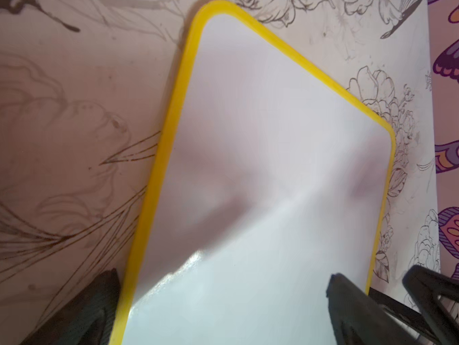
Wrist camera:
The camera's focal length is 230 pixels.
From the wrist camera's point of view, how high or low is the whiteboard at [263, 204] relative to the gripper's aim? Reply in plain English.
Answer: Measured in the wrist cam image, the whiteboard at [263, 204]'s vertical distance from the end effector's aim line is 0.004 metres up.
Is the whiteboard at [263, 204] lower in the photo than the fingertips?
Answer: No.
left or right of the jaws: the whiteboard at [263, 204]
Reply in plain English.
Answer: To center on the whiteboard at [263, 204], the arm must translate right.
